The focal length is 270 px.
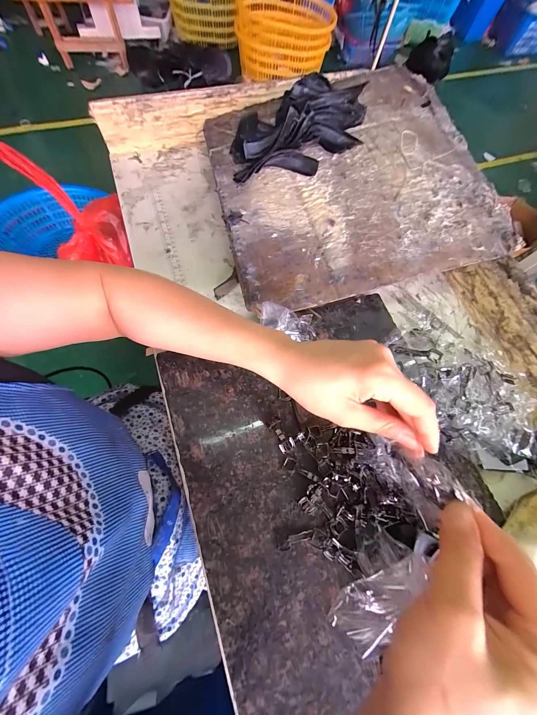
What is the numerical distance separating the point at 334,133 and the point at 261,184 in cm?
14.7

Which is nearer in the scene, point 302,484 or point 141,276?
point 141,276

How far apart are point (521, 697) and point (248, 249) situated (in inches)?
17.96

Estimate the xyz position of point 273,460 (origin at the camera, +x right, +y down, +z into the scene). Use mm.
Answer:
(6, 128, 332)

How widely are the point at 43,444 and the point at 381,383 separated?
0.25m

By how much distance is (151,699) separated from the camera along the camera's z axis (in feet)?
2.08

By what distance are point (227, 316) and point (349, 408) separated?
135 millimetres

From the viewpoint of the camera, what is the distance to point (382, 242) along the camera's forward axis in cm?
40.3

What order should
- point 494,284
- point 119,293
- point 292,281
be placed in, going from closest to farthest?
point 119,293 → point 292,281 → point 494,284

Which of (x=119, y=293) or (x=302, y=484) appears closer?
(x=119, y=293)

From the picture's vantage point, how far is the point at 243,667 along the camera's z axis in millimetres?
264

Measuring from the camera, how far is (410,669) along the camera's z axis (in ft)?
0.46

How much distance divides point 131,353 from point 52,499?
3.698 feet

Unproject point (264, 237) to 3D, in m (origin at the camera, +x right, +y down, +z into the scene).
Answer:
(-0.007, -0.185, 0.412)

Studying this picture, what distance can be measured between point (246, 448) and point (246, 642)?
18.6 cm

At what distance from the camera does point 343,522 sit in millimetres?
310

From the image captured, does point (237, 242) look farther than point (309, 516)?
Yes

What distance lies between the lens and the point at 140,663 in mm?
698

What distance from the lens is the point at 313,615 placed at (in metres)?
0.28

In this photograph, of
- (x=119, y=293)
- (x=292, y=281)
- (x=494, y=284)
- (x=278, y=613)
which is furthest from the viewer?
(x=494, y=284)

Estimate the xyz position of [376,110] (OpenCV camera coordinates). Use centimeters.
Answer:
(19.6, -44.9, 48.4)

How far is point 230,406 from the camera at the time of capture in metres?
0.35

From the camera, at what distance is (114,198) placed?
3.016 ft
